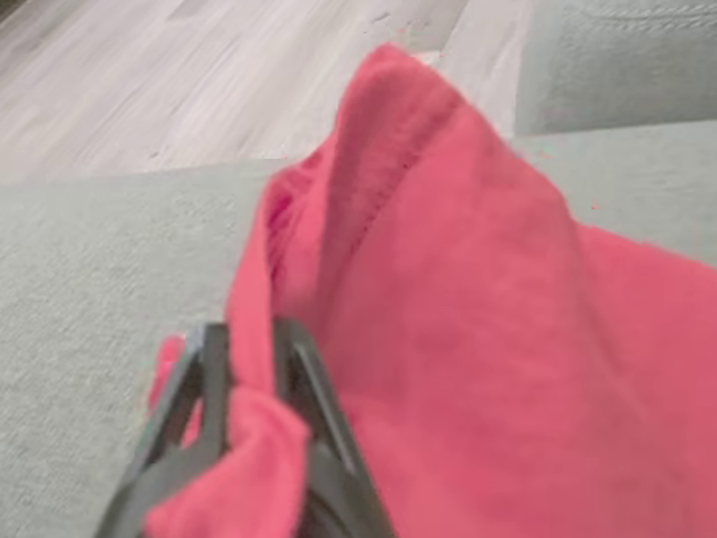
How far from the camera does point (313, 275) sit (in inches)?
4.83

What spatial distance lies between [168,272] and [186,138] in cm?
96.9

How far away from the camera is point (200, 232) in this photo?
0.34m

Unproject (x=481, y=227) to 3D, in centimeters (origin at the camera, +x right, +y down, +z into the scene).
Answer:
(2.0, -0.7, 13.2)

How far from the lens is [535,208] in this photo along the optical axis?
0.14m

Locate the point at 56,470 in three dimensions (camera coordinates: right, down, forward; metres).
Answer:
(-0.097, 0.066, 0.241)

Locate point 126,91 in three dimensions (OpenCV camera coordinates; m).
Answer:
(-0.447, -0.343, 1.466)

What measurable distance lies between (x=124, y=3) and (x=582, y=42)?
5.506 feet

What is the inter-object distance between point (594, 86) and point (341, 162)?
366 millimetres

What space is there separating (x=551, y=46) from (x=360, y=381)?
41.3 cm

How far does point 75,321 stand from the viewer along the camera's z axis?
0.30m

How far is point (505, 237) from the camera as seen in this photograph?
0.13 metres

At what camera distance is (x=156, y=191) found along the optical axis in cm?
39.5

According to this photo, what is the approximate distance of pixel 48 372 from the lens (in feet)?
0.93

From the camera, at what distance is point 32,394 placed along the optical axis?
0.902 feet

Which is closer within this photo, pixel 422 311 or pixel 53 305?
pixel 422 311

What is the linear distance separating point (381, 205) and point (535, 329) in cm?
3.1

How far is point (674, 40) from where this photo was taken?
435 mm
